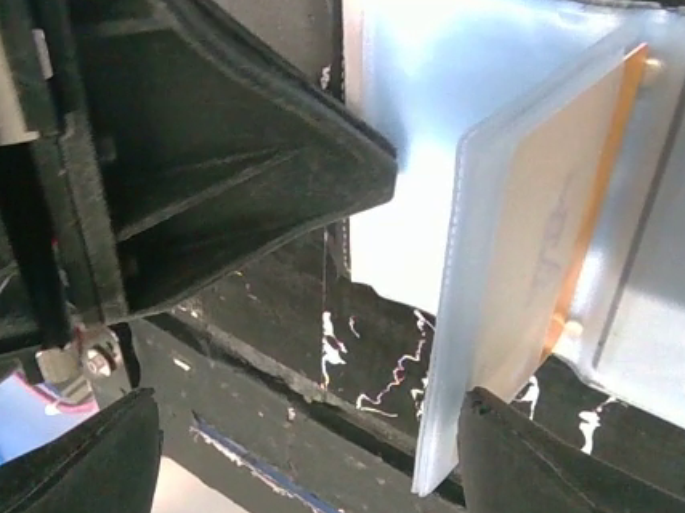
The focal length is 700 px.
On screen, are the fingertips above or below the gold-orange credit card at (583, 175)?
below

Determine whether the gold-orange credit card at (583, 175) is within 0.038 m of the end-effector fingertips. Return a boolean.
false

